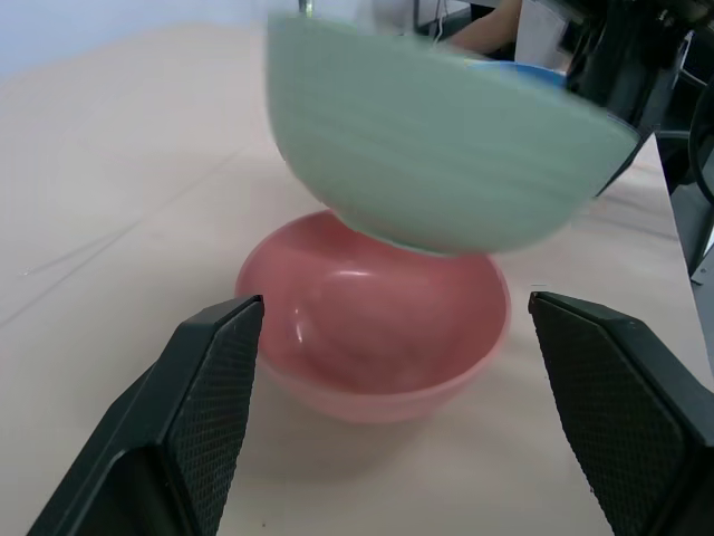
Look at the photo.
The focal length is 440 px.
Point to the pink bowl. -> (374, 329)
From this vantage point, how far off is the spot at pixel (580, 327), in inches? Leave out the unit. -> 3.2
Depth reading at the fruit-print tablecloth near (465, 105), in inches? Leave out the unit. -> No fruit-print tablecloth in this image.
